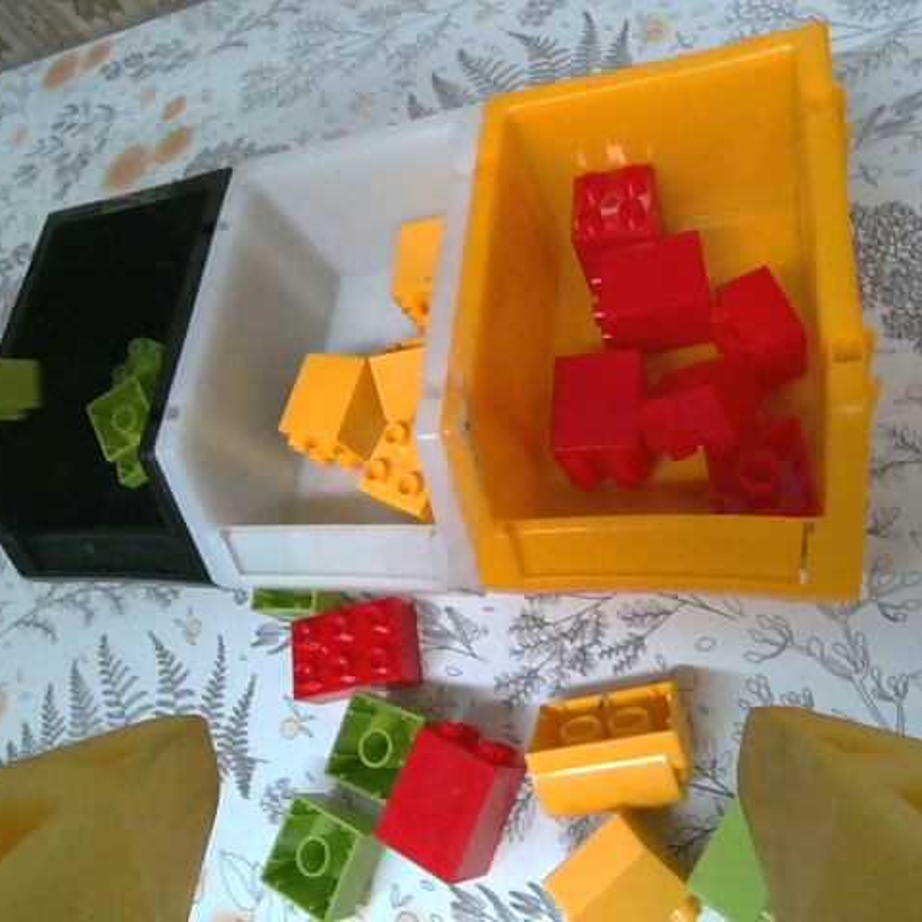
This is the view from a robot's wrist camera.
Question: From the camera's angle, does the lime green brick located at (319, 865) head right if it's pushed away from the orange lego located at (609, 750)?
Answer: no

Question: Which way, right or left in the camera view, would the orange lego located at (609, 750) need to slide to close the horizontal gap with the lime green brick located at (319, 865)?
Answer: left

